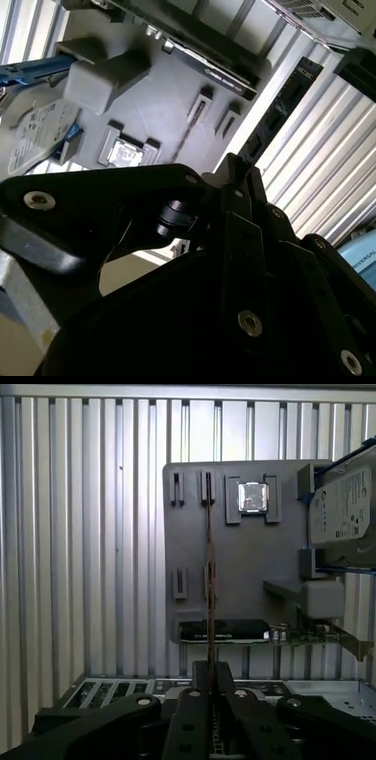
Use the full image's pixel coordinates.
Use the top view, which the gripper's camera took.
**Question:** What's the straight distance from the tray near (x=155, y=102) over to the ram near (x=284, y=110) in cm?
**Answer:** 24.2

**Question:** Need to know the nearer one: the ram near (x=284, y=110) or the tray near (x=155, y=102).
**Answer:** ram

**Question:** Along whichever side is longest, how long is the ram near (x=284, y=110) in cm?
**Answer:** 5.2

